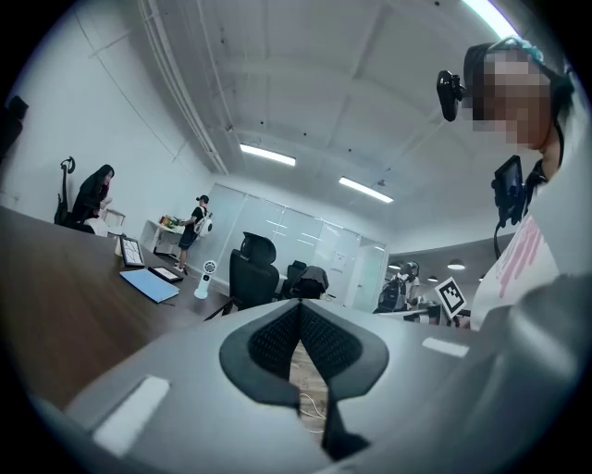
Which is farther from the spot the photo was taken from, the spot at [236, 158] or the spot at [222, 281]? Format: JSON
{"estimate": "spot at [236, 158]"}
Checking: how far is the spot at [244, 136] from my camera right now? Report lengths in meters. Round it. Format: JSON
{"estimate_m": 3.0}
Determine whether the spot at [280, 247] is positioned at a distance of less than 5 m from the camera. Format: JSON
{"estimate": true}
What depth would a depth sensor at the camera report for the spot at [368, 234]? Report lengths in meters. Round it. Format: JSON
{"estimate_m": 3.8}
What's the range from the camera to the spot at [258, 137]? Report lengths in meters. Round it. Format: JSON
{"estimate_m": 2.9}
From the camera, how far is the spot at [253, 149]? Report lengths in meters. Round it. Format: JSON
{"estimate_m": 2.5}
